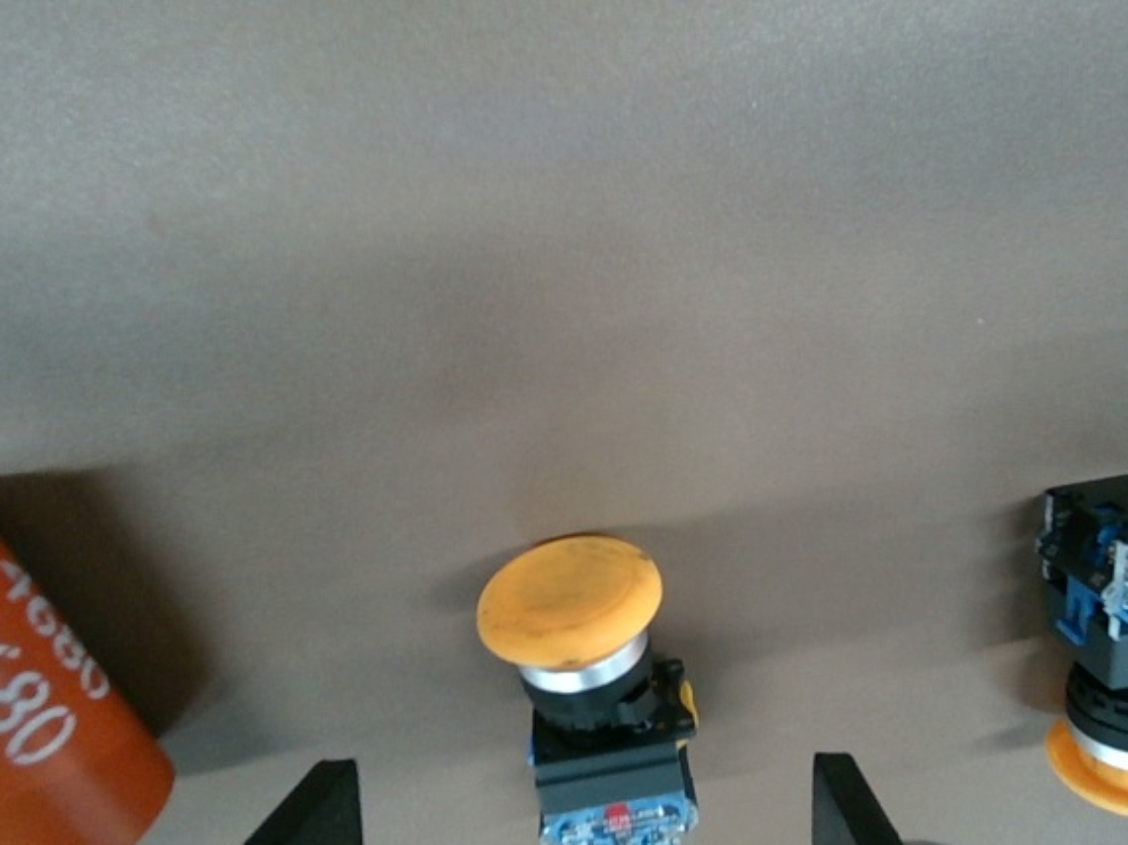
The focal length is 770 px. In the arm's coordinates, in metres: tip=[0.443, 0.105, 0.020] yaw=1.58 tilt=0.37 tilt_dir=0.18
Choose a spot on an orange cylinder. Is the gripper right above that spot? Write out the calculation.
Orange cylinder: pixel (86, 776)
Spot straight below the gripper: (591, 760)
Error right in the picture ≈ -0.105 m
Error up in the picture ≈ 0.006 m (measured parallel to the ground, though from here the point appears below the landing spot)
Picture right, in the arm's axes = (cos(yaw), sin(yaw)) = (cos(1.58), sin(1.58)) = (-0.009, 1.000)
Picture up, in the arm's axes = (-sin(yaw), cos(yaw)) = (-1.000, -0.009)
Move = error right × picture right + error up × picture up = -0.105 × (-0.009, 1.000) + 0.006 × (-1.000, -0.009) = (-0.005, -0.105) m
New position = tip + move = (0.443, 0.105) + (-0.005, -0.105) = (0.438, 0.000) m
Length of the move = √((-0.005)² + (-0.105)²) = 0.105 m
Lined up (within 0.02 m)? 0.105 ≥ 0.02, so no
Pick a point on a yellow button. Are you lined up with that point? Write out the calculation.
Yellow button: pixel (574, 598)
Spot straight below the gripper: (591, 760)
Error right in the picture ≈ -0.001 m
Error up in the picture ≈ 0.038 m
Picture right, in the arm's axes = (cos(yaw), sin(yaw)) = (cos(1.58), sin(1.58)) = (-0.009, 1.000)
Picture up, in the arm's axes = (-sin(yaw), cos(yaw)) = (-1.000, -0.009)
Move = error right × picture right + error up × picture up = -0.001 × (-0.009, 1.000) + 0.038 × (-1.000, -0.009) = (-0.038, -0.001) m
New position = tip + move = (0.443, 0.105) + (-0.038, -0.001) = (0.405, 0.104) m
Length of the move = √((-0.038)² + (-0.001)²) = 0.038 m
Lined up (within 0.02 m)? 0.038 ≥ 0.02, so no
